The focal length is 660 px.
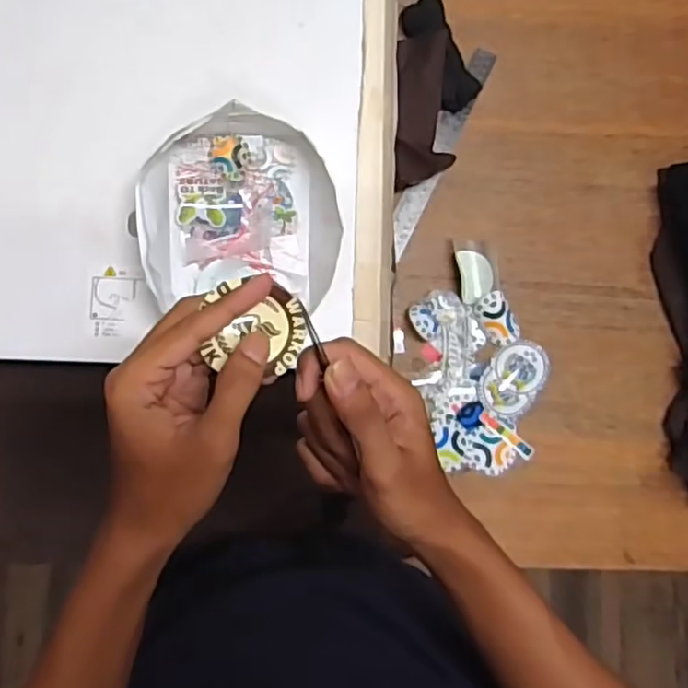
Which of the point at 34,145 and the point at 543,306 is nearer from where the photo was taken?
the point at 34,145

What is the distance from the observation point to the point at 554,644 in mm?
411

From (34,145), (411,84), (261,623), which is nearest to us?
(261,623)

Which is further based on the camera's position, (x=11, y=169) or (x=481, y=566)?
(x=11, y=169)

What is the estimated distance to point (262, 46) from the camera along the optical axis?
0.565 m

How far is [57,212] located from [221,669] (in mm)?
374

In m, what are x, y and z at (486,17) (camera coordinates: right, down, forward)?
(0.162, -0.381, 0.770)

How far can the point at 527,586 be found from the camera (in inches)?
16.24

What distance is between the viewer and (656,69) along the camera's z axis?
79.8 cm

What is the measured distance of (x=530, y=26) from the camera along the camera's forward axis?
0.782 metres

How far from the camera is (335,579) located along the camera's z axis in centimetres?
50.7

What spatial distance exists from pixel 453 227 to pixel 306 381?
0.434 metres

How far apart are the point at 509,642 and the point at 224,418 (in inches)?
8.48

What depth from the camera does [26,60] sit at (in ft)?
1.753

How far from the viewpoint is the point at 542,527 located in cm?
75.8

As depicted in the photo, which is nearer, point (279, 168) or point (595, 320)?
point (279, 168)

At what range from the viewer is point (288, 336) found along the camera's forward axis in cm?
35.9

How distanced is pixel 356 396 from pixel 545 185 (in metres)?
0.507

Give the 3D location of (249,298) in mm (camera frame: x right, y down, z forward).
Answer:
(-51, -24, 341)

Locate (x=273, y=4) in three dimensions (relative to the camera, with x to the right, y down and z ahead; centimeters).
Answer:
(-6.4, -30.4, 56.4)

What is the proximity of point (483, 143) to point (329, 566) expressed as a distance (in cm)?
49.0

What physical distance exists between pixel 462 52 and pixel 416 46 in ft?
0.217

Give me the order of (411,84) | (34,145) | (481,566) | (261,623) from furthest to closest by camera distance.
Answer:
1. (411,84)
2. (34,145)
3. (261,623)
4. (481,566)
